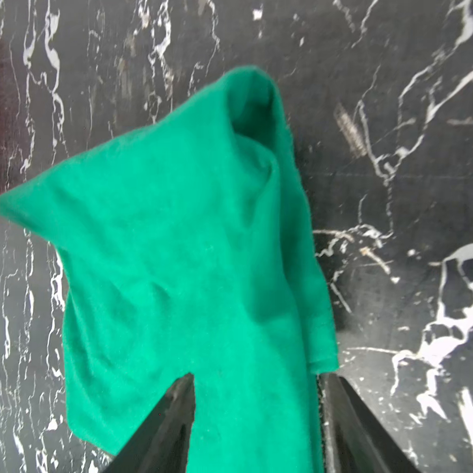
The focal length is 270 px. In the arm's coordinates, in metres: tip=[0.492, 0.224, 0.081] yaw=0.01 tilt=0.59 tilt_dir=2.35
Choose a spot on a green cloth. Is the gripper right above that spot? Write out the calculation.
Green cloth: pixel (191, 299)
Where the gripper would land: (299, 342)
Offset right in the image ≈ -0.075 m
Offset up in the image ≈ 0.011 m
Image right, in the arm's axes = (cos(yaw), sin(yaw)) = (cos(0.01), sin(0.01)) = (1.000, 0.010)
Image up, in the arm's axes = (-sin(yaw), cos(yaw)) = (-0.010, 1.000)
Move = offset right × image right + offset up × image up = -0.075 × (1.000, 0.010) + 0.011 × (-0.010, 1.000) = (-0.075, 0.010) m
Goal = tip + move = (0.492, 0.224) + (-0.075, 0.010) = (0.417, 0.234) m
Length of the move = √((-0.075)² + 0.010²) = 0.076 m
Lined up (within 0.02 m)? 0.076 ≥ 0.02, so no
